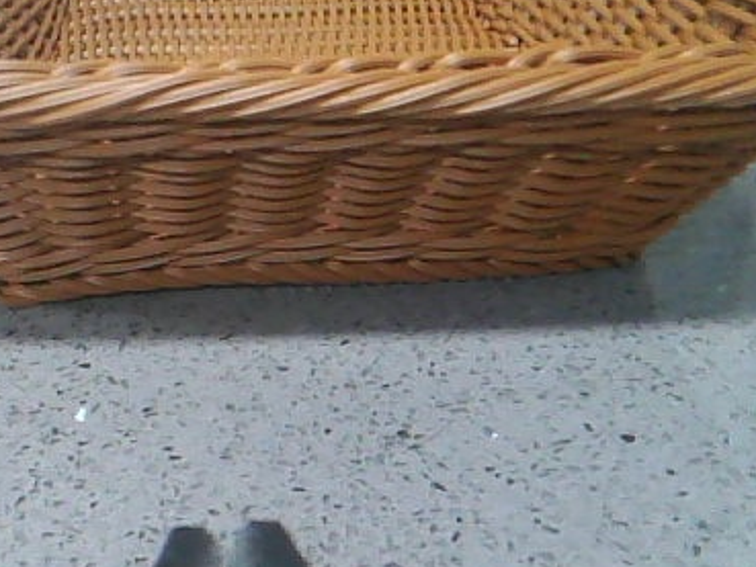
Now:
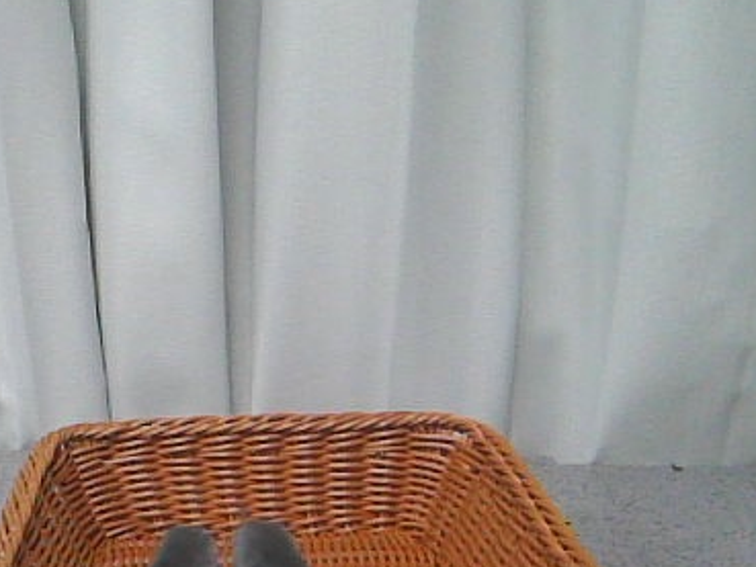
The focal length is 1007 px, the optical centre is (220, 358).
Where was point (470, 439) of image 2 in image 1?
out of view
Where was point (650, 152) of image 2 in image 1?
out of view
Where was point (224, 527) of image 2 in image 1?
out of view
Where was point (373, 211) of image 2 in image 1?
out of view
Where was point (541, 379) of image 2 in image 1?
out of view
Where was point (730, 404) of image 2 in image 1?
out of view
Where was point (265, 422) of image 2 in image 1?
out of view
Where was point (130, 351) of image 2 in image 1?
out of view
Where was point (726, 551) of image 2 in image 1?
out of view
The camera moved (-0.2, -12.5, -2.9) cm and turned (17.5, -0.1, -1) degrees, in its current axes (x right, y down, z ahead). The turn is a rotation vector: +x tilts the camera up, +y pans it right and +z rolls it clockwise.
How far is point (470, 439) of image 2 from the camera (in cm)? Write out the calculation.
Same point in image 1: out of view, so can't triangulate
Depth by eye ≈ 52.5 cm
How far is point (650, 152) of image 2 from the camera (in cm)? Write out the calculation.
Same point in image 1: out of view, so can't triangulate
Depth by eye ≈ 58.8 cm
